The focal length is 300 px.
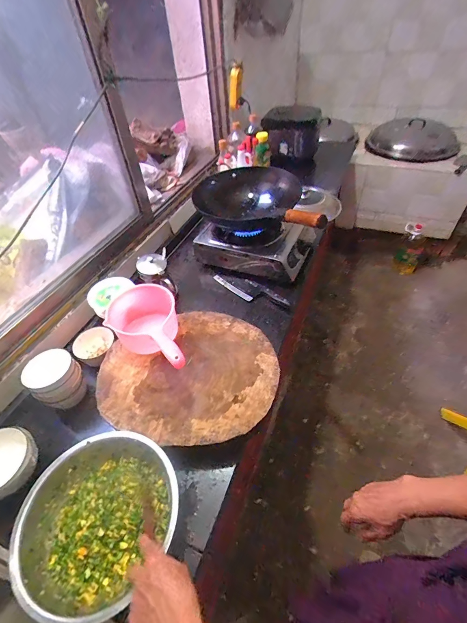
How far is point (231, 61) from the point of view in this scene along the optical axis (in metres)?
1.111

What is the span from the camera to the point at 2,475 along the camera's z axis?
23.93 inches

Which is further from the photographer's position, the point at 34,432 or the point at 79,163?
the point at 79,163

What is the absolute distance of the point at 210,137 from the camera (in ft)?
4.327

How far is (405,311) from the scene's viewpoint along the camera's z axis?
1685 mm

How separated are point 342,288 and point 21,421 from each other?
5.468ft

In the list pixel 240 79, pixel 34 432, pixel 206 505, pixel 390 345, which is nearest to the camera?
pixel 206 505

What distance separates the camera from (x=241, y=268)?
101.7 centimetres

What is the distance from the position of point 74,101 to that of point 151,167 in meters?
1.045

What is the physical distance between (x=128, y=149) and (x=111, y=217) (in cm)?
25.3

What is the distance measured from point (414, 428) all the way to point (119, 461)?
1282 millimetres

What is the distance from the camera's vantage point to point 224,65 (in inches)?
44.39

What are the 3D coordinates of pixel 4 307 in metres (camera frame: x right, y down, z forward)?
(-0.613, -0.011, 0.816)

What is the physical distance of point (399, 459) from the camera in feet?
4.265

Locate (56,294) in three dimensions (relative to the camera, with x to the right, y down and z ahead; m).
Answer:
(-0.482, -0.046, 0.830)

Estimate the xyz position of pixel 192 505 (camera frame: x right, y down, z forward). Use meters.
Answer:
(-0.079, 0.376, 0.592)

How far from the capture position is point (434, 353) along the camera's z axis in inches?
62.08

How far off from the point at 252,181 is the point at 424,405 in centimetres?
131.7

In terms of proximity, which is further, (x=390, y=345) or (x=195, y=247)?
(x=390, y=345)

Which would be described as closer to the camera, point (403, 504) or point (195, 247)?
point (403, 504)

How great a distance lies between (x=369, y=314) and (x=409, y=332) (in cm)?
22.3

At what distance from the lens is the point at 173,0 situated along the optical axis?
1027 millimetres

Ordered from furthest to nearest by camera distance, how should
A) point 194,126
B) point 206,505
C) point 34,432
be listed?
1. point 194,126
2. point 34,432
3. point 206,505
